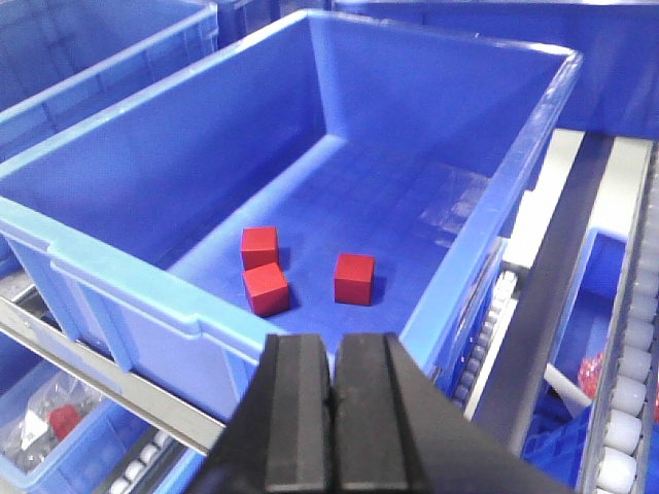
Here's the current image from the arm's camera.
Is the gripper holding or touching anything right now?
No, it doesn't appear to be holding or touching anything.

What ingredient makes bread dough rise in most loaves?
Yeast

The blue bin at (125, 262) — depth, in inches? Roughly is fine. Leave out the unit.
12

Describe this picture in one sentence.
A dark gripper points toward a large blue bin with a few small red blocks inside, with rollers and other blue containers around it.

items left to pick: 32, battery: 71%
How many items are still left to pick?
32 items

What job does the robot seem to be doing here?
Picking red blocks from a bin

